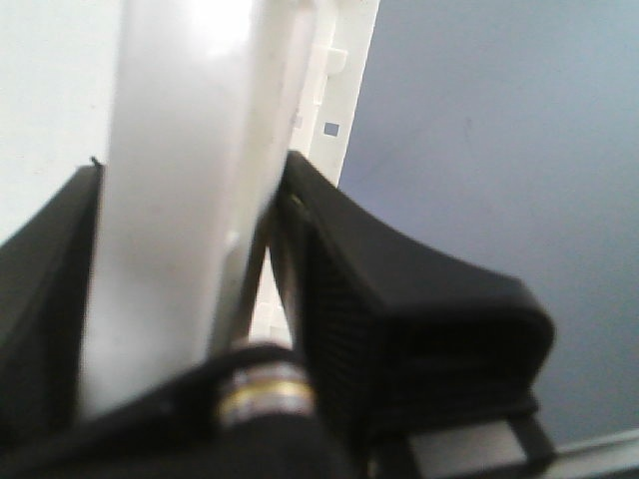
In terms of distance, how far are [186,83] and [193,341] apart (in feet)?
0.135

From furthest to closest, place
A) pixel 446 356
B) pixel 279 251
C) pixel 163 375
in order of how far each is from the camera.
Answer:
pixel 279 251, pixel 163 375, pixel 446 356

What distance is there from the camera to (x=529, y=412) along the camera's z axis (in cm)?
6.5

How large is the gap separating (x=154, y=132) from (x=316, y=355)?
0.047m

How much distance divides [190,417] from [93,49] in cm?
31.7

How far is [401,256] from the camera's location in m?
0.075

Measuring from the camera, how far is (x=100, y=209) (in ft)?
0.270

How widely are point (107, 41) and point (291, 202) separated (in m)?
0.276

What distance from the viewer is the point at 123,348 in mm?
80

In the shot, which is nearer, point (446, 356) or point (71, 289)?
point (446, 356)

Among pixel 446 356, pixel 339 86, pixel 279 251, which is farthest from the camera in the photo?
pixel 339 86

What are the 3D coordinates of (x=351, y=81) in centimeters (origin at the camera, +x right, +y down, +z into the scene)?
(2.9, -11.8, 40.6)

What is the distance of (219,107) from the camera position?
7.5cm

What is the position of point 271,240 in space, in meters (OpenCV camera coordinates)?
(-0.011, 0.004, 0.121)

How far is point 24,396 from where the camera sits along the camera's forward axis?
0.218 feet

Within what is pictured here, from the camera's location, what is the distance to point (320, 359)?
0.086 metres

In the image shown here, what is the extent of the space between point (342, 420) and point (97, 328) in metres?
0.042

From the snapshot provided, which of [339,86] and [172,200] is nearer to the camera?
[172,200]

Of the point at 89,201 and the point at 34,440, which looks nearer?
the point at 34,440

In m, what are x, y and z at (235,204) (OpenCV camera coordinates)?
(-0.014, -0.003, 0.083)

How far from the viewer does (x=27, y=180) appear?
32.2 cm

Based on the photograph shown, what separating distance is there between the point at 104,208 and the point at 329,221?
0.038 metres

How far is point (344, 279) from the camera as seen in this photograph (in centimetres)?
7.0
